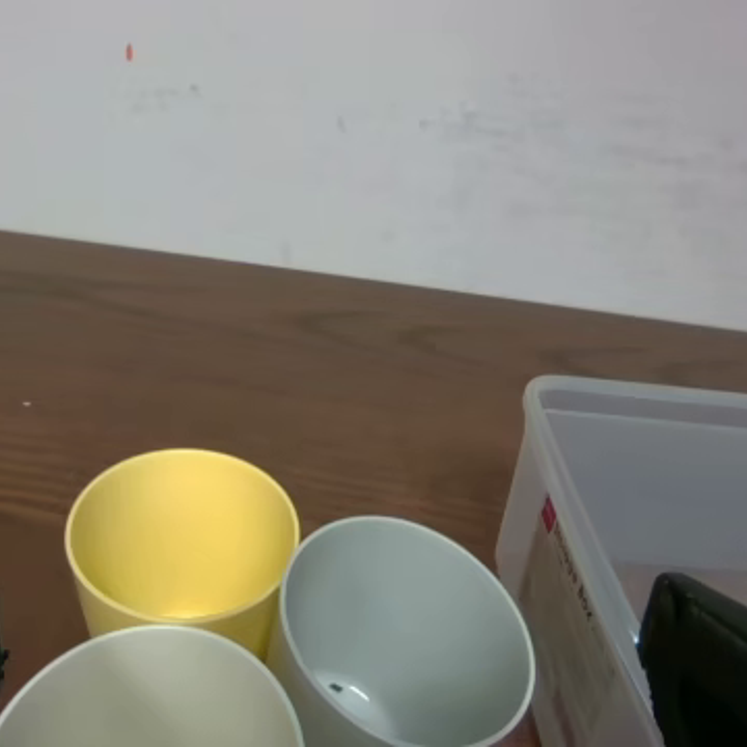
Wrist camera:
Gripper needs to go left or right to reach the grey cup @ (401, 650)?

right

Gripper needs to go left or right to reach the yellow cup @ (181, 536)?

left

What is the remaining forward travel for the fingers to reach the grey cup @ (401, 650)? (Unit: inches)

4.3 inches

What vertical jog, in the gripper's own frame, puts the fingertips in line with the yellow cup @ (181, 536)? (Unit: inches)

down by 4.0 inches

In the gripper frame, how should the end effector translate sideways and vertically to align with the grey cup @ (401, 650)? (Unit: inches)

right by 1.4 inches, then down by 5.1 inches

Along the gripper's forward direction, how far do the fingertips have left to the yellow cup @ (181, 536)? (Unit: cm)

13.8 centimetres

